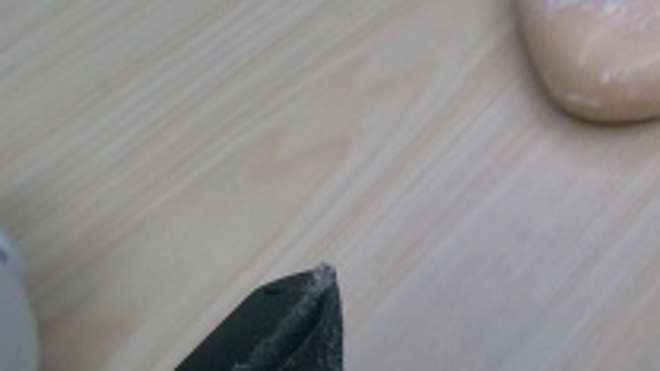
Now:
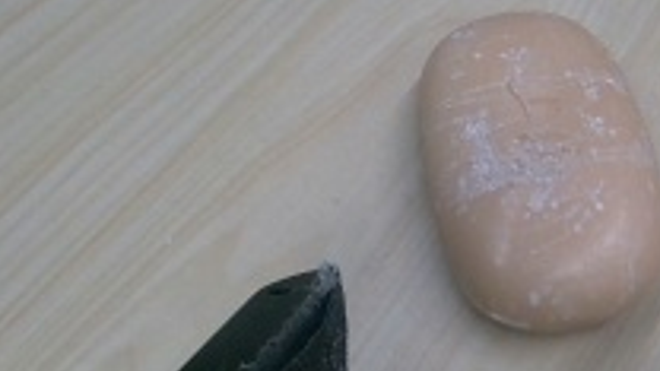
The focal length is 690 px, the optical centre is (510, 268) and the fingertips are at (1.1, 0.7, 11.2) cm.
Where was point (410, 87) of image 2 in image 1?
out of view
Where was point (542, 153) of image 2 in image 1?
out of view
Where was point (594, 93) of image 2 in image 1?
out of view
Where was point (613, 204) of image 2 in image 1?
out of view
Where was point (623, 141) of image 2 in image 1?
out of view
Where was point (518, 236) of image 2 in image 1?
[594, 30]
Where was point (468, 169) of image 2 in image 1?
out of view
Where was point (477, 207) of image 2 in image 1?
[562, 14]
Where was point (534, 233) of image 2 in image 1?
[607, 27]
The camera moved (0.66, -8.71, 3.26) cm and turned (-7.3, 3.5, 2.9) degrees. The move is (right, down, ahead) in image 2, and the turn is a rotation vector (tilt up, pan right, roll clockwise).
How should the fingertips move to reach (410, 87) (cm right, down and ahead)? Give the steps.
Match in image 1: out of view, so can't triangulate
Estimated depth ~ 20.5 cm
Right of the camera = (x - centre x) * depth / focal length = (410 - 510) * 20.5 / 690 = -3.0 cm
Down from the camera = (y - centre y) * depth / focal length = (87 - 268) * 20.5 / 690 = -5.4 cm
From the fingertips = (right, down, depth) - fingertips = (-3.0, -5.4, 20.5) - (1.1, 0.7, 11.2) = (-4.1, -6.1, 9.3) cm
If I closed now, would that point be between the fingertips? no
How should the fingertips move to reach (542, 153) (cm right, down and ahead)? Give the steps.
Match in image 1: out of view, so can't triangulate
Estimated depth ~ 16.3 cm
Right of the camera = (x - centre x) * depth / focal length = (542 - 510) * 16.3 / 690 = 0.8 cm
Down from the camera = (y - centre y) * depth / focal length = (153 - 268) * 16.3 / 690 = -2.7 cm
From the fingertips = (right, down, depth) - fingertips = (0.8, -2.7, 16.3) - (1.1, 0.7, 11.2) = (-0.3, -3.4, 5.1) cm
If I closed now, would that point be between the fingertips? no
